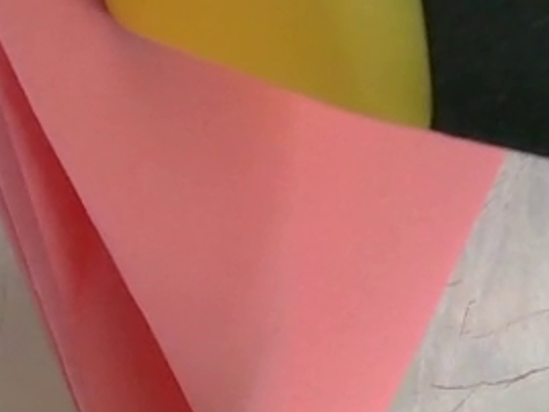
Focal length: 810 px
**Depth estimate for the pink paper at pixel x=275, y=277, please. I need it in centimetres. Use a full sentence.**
The distance between the lens and the pink paper at pixel x=275, y=277 is 9.5 cm.

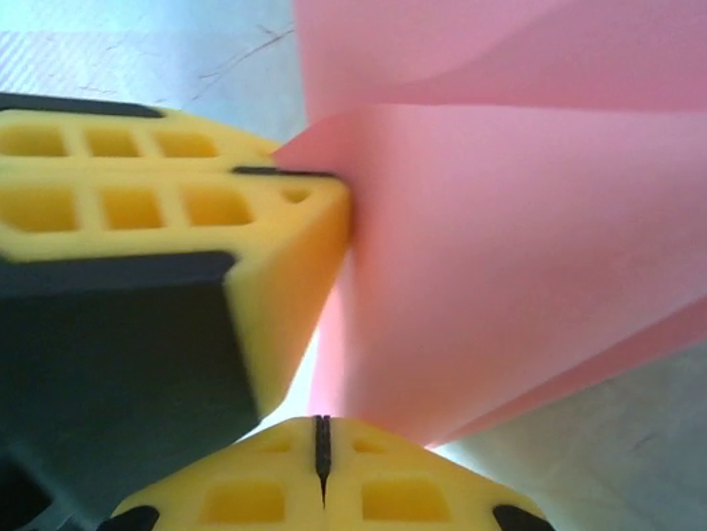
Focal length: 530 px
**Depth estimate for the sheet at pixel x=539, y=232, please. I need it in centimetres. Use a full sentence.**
The distance between the lens and the sheet at pixel x=539, y=232 is 7.3 cm.

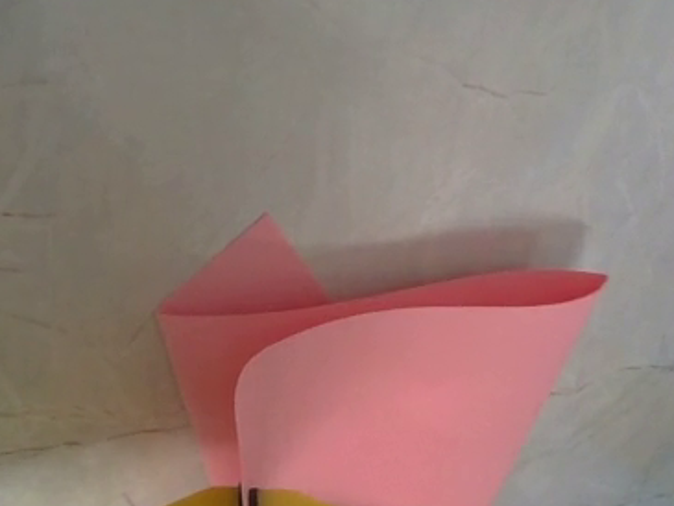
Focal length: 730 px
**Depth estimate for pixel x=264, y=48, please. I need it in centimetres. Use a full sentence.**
The distance between the lens and pixel x=264, y=48 is 7.9 cm.

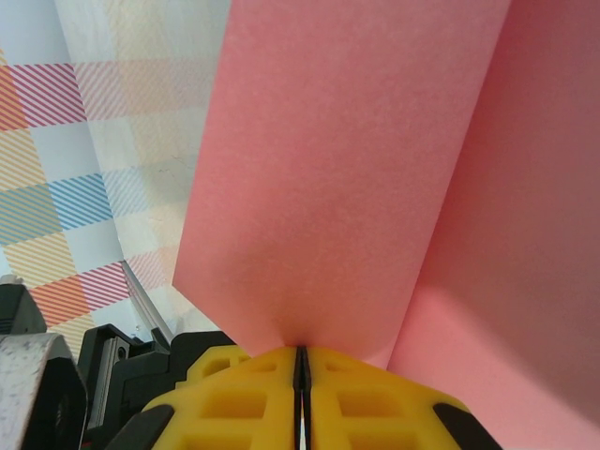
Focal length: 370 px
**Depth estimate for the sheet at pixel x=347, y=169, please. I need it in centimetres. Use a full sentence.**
The distance between the lens and the sheet at pixel x=347, y=169 is 8.0 cm.

